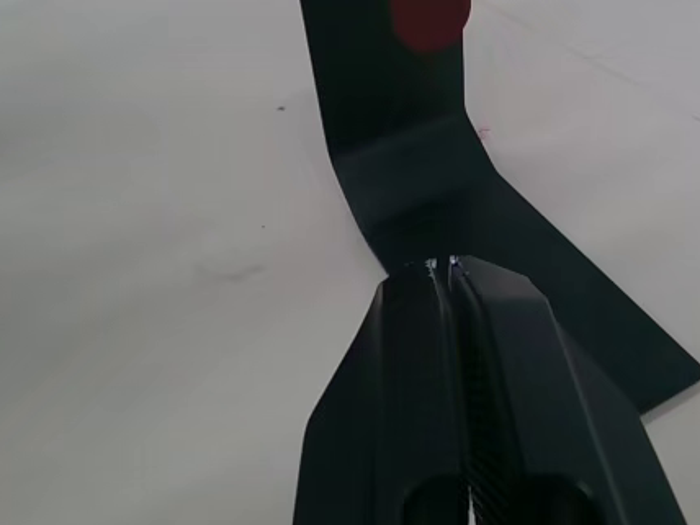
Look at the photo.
the spot at (476, 216) compared to the spot at (298, 187), nearer ... spot at (476, 216)
the spot at (653, 493) depth value (m) ... 0.061
Euclidean the spot at (476, 216)–the spot at (563, 208) (m) ... 0.030
the spot at (183, 134) / the spot at (226, 264) distance (m) ... 0.079
depth to the spot at (563, 208) (m) ... 0.208
